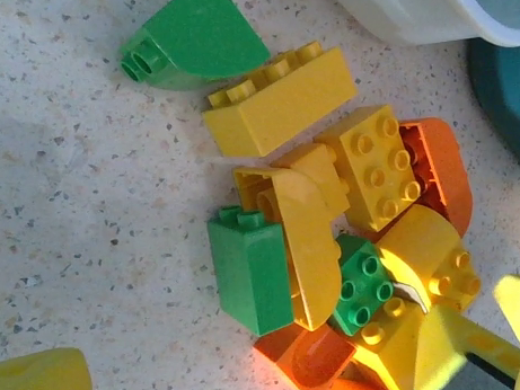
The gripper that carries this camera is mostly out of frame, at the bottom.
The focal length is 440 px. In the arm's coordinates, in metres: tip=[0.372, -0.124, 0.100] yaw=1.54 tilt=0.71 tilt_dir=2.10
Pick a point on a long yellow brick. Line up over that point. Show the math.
Long yellow brick: at (278, 100)
Going straight down, the gripper lands at: (165, 281)
Gap right in the picture ≈ 0.030 m
Gap up in the picture ≈ 0.065 m
Picture right, in the arm's axes = (cos(yaw), sin(yaw)) = (cos(1.54), sin(1.54)) = (0.031, 1.000)
Picture up, in the arm's axes = (-sin(yaw), cos(yaw)) = (-1.000, 0.031)
Move = gap right × picture right + gap up × picture up = 0.030 × (0.031, 1.000) + 0.065 × (-1.000, 0.031) = (-0.064, 0.032) m
Target = tip + move = (0.372, -0.124) + (-0.064, 0.032) = (0.308, -0.092) m
Length of the move = √((-0.064)² + 0.032²) = 0.072 m
Lined up before moving (within 0.02 m)? 0.072 ≥ 0.02, so no
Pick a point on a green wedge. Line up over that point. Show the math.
Green wedge: at (200, 40)
Going straight down, the gripper lands at: (165, 281)
Gap right in the picture ≈ 0.003 m
Gap up in the picture ≈ 0.081 m
Picture right, in the arm's axes = (cos(yaw), sin(yaw)) = (cos(1.54), sin(1.54)) = (0.031, 1.000)
Picture up, in the arm's axes = (-sin(yaw), cos(yaw)) = (-1.000, 0.031)
Move = gap right × picture right + gap up × picture up = 0.003 × (0.031, 1.000) + 0.081 × (-1.000, 0.031) = (-0.081, 0.006) m
Target = tip + move = (0.372, -0.124) + (-0.081, 0.006) = (0.291, -0.118) m
Length of the move = √((-0.081)² + 0.006²) = 0.081 m
Lined up before moving (within 0.02 m)? 0.081 ≥ 0.02, so no
